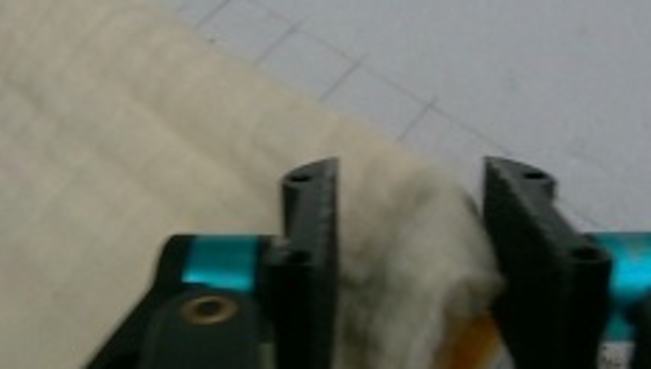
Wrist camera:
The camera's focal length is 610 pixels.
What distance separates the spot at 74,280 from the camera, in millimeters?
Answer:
About 117 millimeters.
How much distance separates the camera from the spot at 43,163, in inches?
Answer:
The spot at 43,163 sits about 4.6 inches away.
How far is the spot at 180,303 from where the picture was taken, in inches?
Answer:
Its depth is about 2.7 inches.
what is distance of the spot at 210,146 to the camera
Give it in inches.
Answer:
Roughly 4.3 inches from the viewpoint.
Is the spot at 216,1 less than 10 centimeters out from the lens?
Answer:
Nope.
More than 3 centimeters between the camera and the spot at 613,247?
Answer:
Yep.
